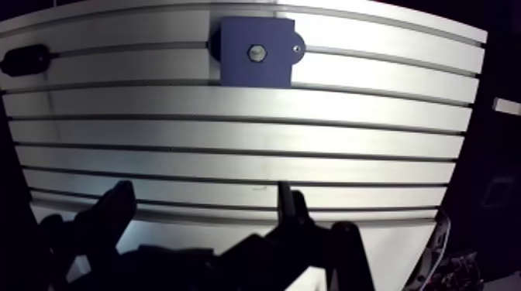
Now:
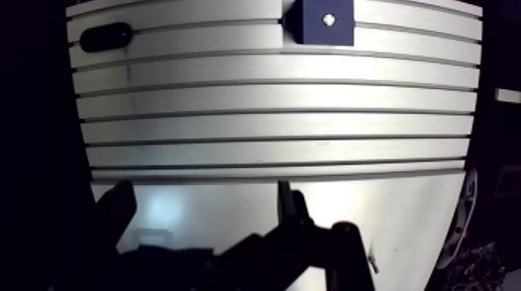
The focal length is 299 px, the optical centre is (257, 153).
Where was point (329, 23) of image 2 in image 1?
[256, 58]
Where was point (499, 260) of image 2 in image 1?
[479, 271]
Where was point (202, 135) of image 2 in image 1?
[127, 170]
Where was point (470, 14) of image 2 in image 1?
[469, 39]
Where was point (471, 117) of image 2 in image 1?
[453, 164]
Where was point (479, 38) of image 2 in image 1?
[478, 70]
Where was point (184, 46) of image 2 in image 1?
[102, 73]
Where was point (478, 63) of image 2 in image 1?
[472, 101]
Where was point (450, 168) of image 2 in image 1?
[418, 217]
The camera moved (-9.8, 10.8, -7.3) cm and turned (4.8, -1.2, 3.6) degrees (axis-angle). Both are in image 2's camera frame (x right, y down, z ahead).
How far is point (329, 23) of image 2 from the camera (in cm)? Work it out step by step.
In image 1: (256, 58)
Lens distortion: too large to triangulate
Depth ≈ 37.6 cm
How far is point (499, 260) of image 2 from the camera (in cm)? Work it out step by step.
In image 1: (479, 271)
Lens distortion: too large to triangulate
Depth ≈ 164.1 cm
